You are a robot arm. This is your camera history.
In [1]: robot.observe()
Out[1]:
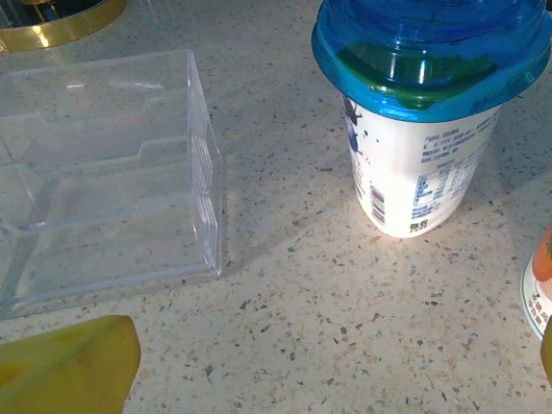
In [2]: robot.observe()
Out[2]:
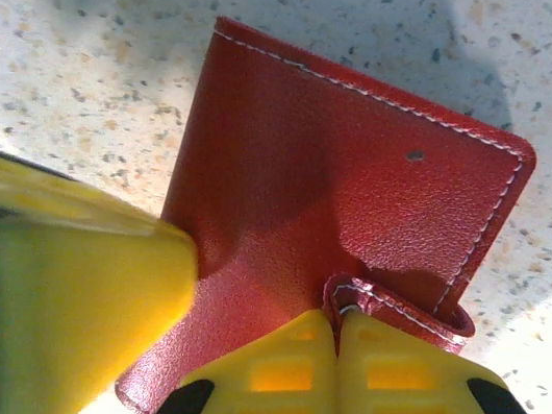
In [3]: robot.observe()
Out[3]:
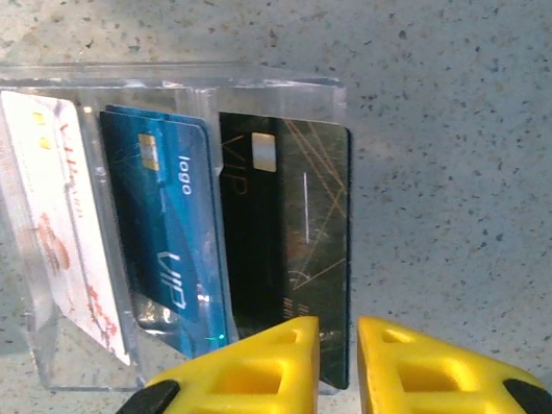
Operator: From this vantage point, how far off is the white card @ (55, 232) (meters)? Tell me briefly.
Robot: About 0.137 metres.
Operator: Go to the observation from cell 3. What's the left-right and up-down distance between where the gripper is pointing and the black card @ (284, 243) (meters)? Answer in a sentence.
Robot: Correction is 0.016 metres to the left and 0.001 metres up.
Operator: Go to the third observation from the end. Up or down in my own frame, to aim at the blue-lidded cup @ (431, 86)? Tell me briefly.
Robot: Needs to go up.
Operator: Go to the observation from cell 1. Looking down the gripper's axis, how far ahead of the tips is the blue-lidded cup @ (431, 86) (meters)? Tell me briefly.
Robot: About 0.066 metres along the axis.
